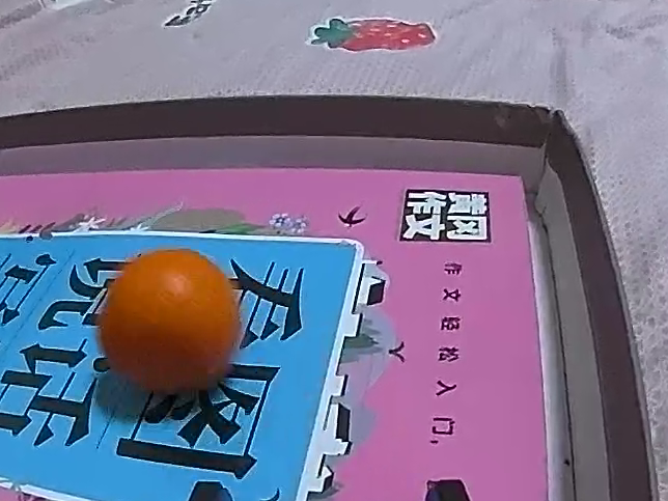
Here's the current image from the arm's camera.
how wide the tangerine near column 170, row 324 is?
The true width of the tangerine near column 170, row 324 is 3.7 centimetres.

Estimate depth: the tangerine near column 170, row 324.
The tangerine near column 170, row 324 is at a depth of 15.3 centimetres.

